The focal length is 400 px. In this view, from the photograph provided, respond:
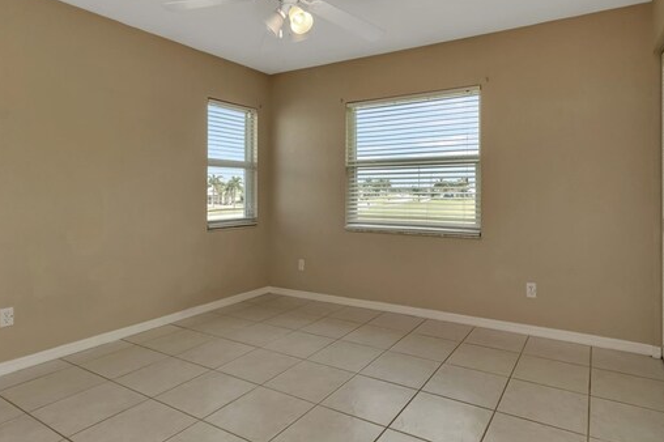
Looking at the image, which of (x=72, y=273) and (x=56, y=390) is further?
(x=72, y=273)

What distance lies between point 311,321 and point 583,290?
2.30 meters

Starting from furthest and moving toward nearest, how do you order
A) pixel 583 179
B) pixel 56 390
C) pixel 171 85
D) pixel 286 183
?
1. pixel 286 183
2. pixel 171 85
3. pixel 583 179
4. pixel 56 390

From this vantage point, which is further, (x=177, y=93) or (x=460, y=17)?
(x=177, y=93)

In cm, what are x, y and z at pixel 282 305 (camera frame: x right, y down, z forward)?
(-51, 88, 430)

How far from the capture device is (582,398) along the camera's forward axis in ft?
7.49

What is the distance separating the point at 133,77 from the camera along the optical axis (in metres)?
3.36

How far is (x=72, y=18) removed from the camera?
116 inches

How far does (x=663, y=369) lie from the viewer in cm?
260

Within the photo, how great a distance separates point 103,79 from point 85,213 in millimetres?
1066

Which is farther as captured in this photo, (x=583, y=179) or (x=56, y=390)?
(x=583, y=179)

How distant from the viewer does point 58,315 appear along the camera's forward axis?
303 cm

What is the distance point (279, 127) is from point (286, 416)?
3.27m

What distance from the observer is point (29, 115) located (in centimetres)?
278

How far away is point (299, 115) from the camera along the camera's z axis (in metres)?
4.49

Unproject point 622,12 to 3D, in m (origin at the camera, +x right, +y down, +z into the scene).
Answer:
(2.16, -1.54, 2.78)

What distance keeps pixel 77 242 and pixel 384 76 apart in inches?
120

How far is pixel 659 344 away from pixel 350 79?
136 inches

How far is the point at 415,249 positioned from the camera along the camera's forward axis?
3.82 metres

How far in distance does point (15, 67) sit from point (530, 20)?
376 centimetres

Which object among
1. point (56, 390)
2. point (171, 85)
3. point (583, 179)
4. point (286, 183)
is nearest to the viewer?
point (56, 390)

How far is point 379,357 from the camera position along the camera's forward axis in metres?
2.93

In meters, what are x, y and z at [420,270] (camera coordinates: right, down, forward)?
(0.85, 0.46, 3.80)
